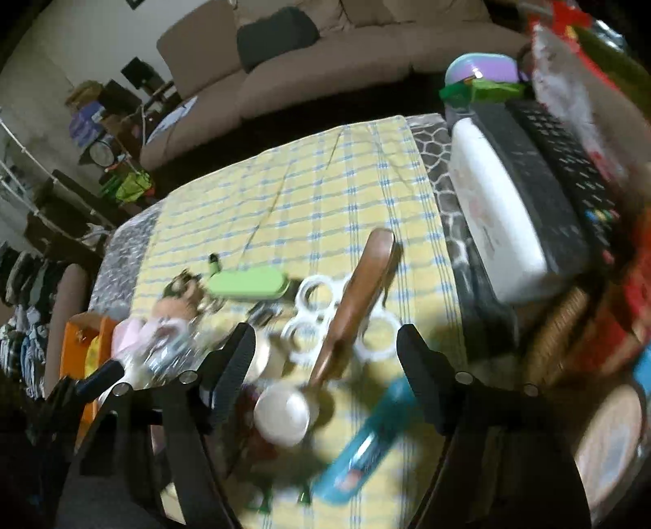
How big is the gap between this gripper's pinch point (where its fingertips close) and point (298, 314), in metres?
0.122

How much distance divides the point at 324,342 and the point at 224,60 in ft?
4.755

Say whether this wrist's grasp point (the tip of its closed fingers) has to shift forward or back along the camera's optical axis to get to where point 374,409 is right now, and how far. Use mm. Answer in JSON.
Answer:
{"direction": "forward", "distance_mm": 50}

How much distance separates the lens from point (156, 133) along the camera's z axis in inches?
35.95

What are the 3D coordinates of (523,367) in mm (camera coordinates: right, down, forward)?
(176, 92, 155)

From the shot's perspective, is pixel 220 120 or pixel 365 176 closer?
pixel 365 176

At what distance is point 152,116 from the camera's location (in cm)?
96.8

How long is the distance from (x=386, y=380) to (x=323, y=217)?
0.200 m

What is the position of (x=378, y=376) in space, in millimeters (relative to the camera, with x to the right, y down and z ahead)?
(49, 101, 206)

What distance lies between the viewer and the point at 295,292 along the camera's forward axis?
0.267m

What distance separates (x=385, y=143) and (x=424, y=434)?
14.17 inches

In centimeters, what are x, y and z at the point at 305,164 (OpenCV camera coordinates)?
(-2.8, -15.1, 36.4)

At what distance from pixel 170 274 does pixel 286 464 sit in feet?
1.119

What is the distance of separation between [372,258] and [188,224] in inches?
13.91

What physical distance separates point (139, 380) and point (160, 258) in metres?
0.284

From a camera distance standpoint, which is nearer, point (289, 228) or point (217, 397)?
point (217, 397)

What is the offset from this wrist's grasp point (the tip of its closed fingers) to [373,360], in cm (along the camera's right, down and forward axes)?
(4.4, 5.2, 8.5)

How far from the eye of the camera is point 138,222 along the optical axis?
527mm

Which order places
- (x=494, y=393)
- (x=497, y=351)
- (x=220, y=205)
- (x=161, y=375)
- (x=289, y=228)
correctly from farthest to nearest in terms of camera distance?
(x=220, y=205), (x=289, y=228), (x=161, y=375), (x=497, y=351), (x=494, y=393)

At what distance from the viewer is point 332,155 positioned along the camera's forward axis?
35.3 cm

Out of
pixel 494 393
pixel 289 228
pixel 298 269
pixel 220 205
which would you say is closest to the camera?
pixel 494 393

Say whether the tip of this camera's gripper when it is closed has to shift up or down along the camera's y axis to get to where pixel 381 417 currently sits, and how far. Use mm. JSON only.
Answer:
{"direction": "down", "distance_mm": 87}

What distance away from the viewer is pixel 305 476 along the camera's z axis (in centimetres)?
17.8

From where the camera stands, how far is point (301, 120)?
0.787 meters

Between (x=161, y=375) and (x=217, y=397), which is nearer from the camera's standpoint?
(x=217, y=397)

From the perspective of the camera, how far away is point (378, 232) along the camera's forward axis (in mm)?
227

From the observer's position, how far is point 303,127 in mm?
812
